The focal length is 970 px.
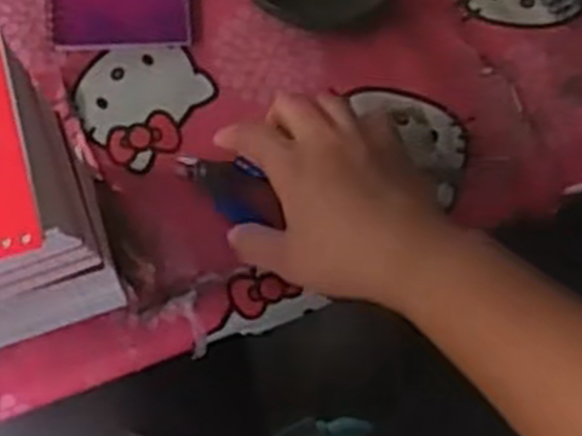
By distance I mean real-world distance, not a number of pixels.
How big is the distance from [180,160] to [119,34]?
88mm

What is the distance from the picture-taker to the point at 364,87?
579 millimetres

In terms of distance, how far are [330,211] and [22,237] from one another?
192 millimetres

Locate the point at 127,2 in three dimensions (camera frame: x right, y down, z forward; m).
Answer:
(-0.099, -0.130, 0.583)

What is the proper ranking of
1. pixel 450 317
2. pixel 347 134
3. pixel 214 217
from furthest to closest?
pixel 214 217
pixel 347 134
pixel 450 317

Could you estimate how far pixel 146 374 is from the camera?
557 mm

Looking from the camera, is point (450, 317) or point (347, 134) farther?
point (347, 134)

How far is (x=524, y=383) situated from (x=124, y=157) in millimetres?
264

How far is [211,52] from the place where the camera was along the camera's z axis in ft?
1.906

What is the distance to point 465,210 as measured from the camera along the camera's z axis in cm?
56.2

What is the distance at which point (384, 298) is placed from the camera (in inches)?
17.98

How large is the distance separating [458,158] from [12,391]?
284 millimetres

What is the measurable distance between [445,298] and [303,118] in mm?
133

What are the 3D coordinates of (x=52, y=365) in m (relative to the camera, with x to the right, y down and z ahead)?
(-0.133, 0.082, 0.530)

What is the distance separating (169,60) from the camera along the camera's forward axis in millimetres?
578

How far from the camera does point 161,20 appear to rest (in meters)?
0.582

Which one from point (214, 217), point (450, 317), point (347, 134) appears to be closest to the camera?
point (450, 317)

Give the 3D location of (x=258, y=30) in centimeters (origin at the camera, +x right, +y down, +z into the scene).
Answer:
(-2.0, -11.3, 58.5)

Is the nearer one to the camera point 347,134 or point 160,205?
point 347,134

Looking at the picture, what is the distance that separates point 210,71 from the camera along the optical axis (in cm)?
57.9

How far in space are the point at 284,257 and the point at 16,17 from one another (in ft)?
0.753

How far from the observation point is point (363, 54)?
583 millimetres
